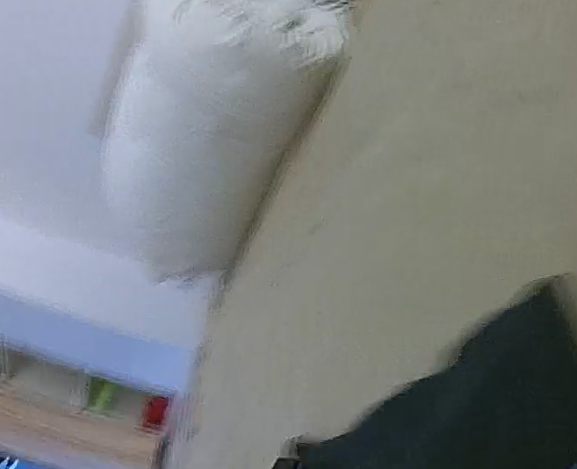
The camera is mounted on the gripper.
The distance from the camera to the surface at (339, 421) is 12 inches.
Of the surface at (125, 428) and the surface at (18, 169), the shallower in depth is the surface at (18, 169).
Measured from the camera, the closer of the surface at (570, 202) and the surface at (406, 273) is the surface at (570, 202).
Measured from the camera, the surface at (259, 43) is 36 inches away.
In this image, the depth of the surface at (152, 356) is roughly 82 inches.
